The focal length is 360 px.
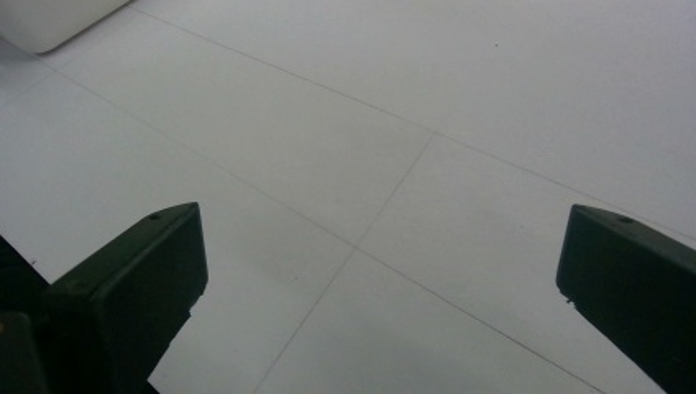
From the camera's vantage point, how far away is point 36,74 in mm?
300

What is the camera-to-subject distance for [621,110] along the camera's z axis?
0.222 meters

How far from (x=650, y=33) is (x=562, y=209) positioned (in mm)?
171

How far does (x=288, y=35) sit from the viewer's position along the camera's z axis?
0.968 feet

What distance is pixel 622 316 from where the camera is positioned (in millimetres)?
73

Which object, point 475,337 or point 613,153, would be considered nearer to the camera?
point 475,337

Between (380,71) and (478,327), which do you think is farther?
(380,71)

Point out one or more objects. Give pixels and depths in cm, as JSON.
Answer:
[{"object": "tray", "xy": [51, 22], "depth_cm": 29.8}]

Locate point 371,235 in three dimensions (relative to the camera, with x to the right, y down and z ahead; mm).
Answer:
(13, 21, 196)

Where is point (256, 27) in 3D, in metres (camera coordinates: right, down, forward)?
(-0.078, -0.146, 0.305)

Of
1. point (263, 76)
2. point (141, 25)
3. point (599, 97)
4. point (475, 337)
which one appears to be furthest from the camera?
point (141, 25)

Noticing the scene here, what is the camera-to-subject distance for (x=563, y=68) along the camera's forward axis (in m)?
0.246

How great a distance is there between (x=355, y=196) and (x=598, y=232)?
0.466 ft

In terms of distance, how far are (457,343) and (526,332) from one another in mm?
32

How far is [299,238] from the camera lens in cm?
20.0

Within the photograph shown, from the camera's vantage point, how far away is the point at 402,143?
22.6 centimetres

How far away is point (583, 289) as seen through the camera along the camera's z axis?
0.272 feet
